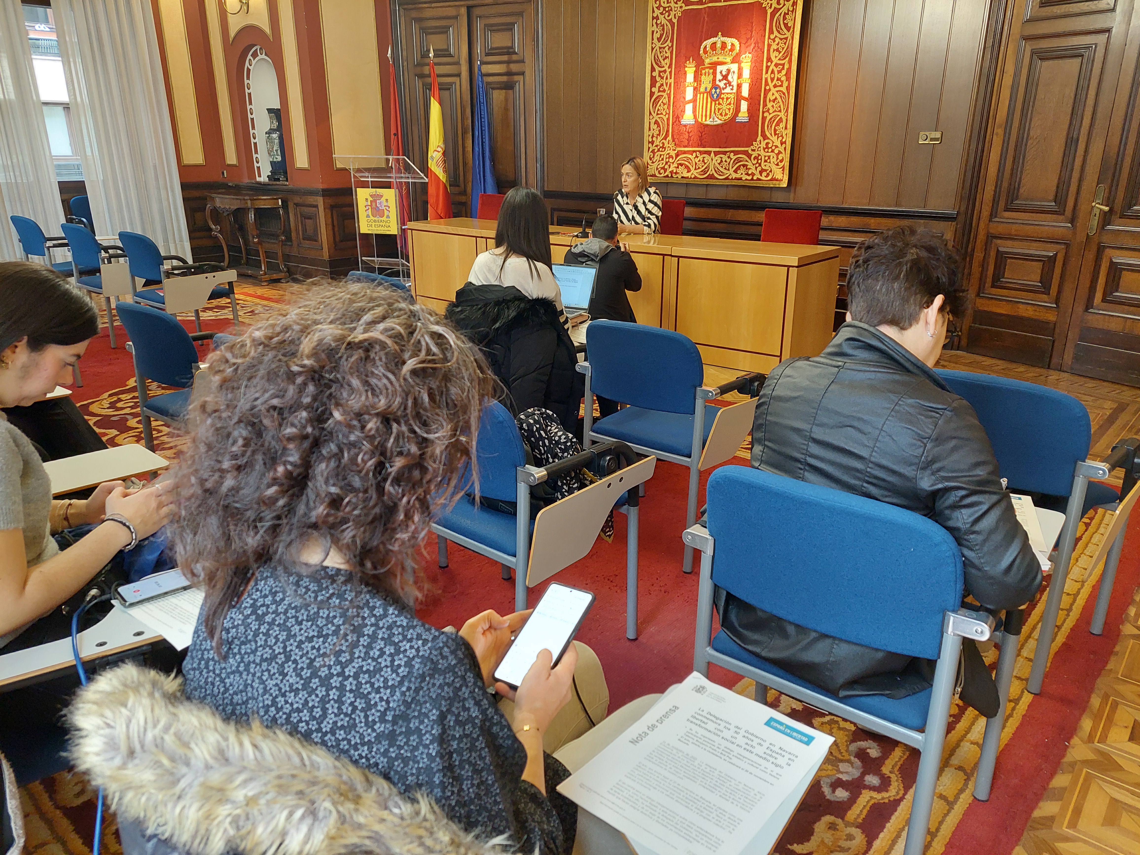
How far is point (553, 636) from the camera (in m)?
1.07
